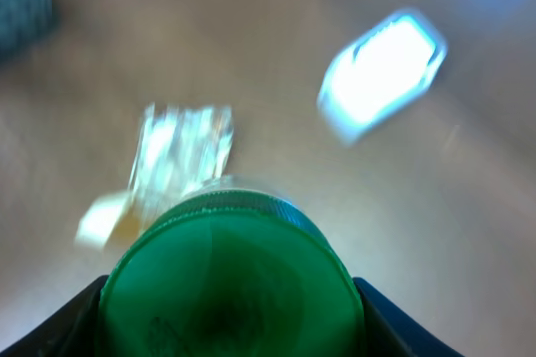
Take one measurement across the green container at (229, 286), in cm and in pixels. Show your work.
Actual span ≈ 5.3 cm
Edge pixels: (112, 273), (347, 273)
Span in the image = 347 − 112 = 235 px
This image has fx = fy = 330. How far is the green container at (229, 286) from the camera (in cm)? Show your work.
Depth = focal length × actual span / span in the image = 330 × 5.3 / 235 = 7.4 cm
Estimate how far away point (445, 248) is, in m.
0.409
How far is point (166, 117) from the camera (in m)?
0.479
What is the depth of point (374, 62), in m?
0.413
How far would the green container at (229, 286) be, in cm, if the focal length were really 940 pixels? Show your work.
Depth = focal length × actual span / span in the image = 940 × 5.3 / 235 = 21.2 cm
